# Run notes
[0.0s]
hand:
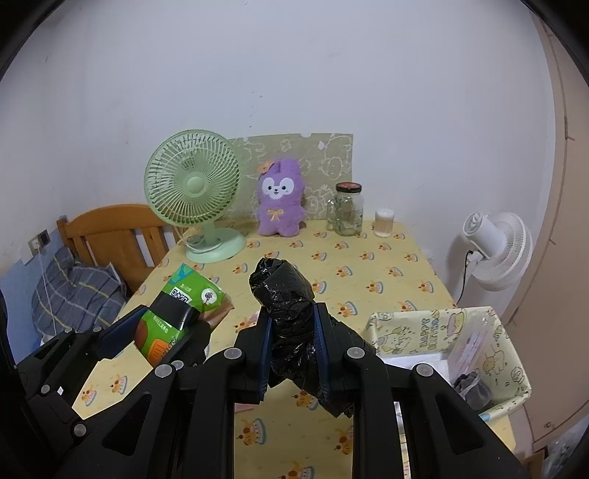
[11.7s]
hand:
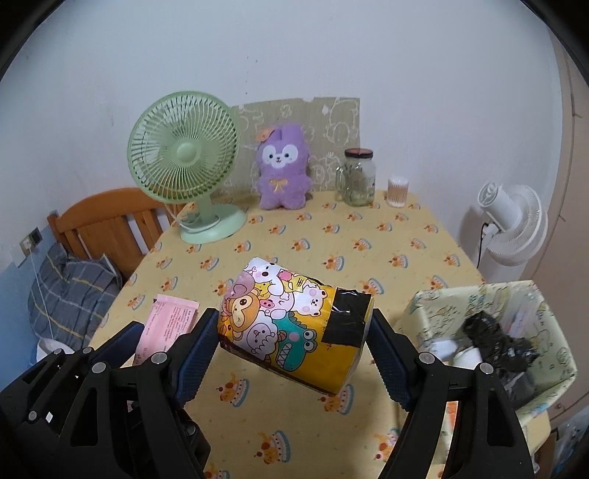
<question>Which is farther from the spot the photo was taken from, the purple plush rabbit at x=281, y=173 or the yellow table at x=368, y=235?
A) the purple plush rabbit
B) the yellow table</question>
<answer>A</answer>
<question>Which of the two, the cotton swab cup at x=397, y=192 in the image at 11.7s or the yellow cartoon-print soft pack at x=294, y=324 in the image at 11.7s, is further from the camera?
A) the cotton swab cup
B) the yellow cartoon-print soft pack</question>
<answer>A</answer>
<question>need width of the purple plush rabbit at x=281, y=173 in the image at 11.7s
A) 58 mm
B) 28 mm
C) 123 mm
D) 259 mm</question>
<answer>C</answer>
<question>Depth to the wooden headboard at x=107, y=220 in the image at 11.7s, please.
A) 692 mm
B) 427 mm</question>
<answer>A</answer>
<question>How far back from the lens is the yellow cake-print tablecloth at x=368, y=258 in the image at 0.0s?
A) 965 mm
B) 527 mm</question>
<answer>B</answer>
